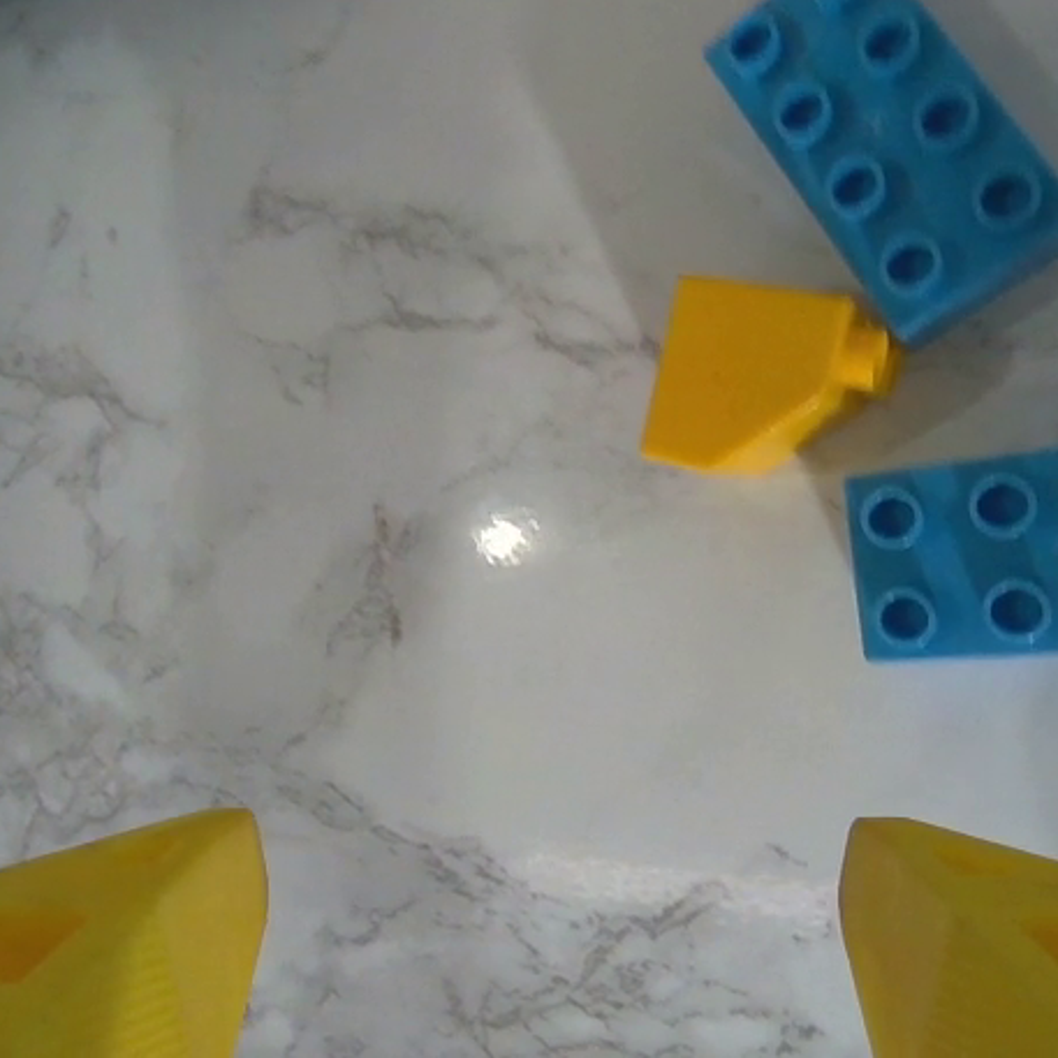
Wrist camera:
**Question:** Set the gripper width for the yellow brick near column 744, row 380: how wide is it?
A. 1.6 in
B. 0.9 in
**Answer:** A. 1.6 in

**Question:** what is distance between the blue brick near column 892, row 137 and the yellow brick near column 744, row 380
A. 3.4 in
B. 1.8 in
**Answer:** B. 1.8 in

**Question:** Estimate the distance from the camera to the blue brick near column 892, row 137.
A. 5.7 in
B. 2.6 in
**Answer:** A. 5.7 in

